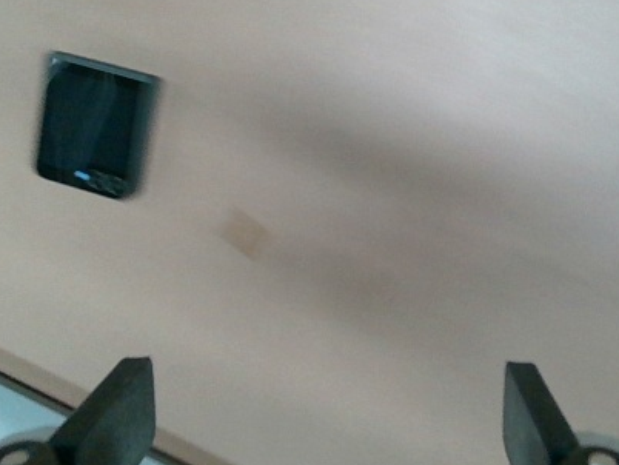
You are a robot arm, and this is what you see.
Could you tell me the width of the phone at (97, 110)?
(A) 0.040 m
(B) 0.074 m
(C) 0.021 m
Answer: (B)
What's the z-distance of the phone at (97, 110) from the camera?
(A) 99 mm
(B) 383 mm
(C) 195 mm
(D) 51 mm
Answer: (B)
